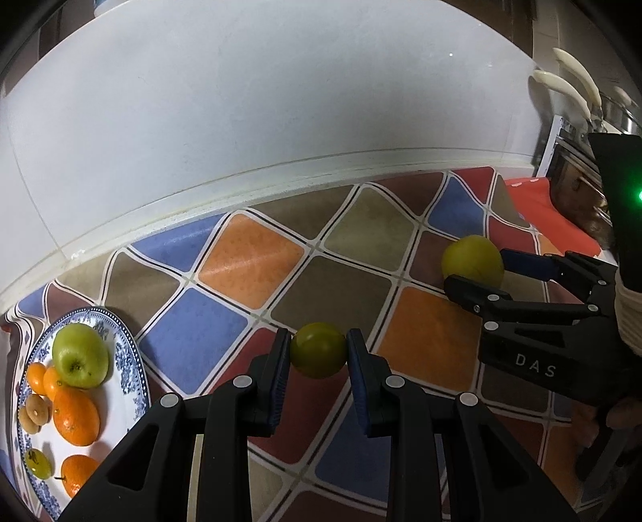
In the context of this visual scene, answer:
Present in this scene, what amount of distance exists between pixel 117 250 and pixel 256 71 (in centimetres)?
18.2

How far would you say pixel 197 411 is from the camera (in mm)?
63

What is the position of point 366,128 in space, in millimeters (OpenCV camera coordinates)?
(45, -133, 196)

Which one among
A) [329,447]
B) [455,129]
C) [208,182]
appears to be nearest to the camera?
[329,447]

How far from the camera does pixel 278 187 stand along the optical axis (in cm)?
19.7

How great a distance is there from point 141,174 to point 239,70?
112 millimetres

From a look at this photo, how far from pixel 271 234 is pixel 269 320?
6.9cm

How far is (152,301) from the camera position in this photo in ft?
0.567

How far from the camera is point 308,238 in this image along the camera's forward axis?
0.203 meters

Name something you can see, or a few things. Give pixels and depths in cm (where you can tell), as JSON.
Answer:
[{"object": "small round green fruit", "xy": [317, 350], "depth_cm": 10.4}, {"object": "green apple", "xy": [79, 355]}, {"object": "white tiled wall", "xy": [280, 119], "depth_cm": 16.8}, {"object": "chequered tablecloth", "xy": [248, 261], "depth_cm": 19.3}, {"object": "blue-and-white plate", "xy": [132, 361], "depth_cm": 12.4}]

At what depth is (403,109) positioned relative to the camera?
0.190 m

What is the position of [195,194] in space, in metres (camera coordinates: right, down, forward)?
(-0.104, -0.066, 0.182)

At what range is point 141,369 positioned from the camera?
120 mm

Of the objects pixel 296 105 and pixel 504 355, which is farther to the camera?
pixel 296 105

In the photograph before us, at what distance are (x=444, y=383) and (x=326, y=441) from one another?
0.079m

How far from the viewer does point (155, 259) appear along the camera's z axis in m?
0.170

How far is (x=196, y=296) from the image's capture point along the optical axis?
0.178 metres
